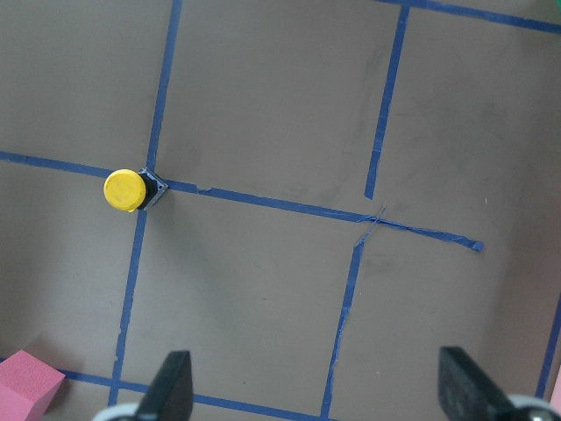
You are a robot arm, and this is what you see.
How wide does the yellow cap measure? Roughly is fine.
4 centimeters

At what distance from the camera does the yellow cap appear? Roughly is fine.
37 centimeters

